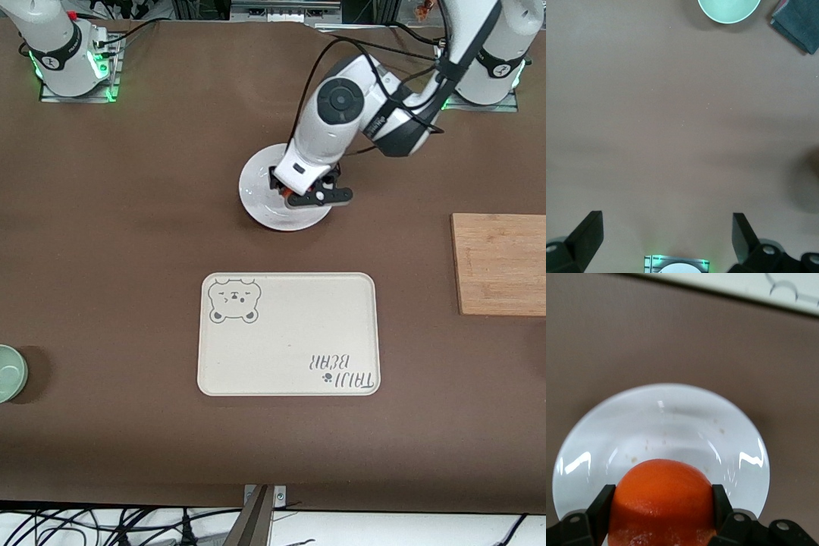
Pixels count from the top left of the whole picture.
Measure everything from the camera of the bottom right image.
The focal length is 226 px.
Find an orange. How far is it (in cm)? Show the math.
Location: (662, 496)
Endpoints: (612, 502), (713, 502)
Span in the image = 713 − 612 = 101 px
Actual span ≈ 6.1 cm
Depth = focal length × actual span ÷ span in the image = 226 × 6.1 ÷ 101 = 13.6 cm
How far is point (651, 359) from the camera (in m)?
0.234
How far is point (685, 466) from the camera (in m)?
0.154
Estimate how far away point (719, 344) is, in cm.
23.8
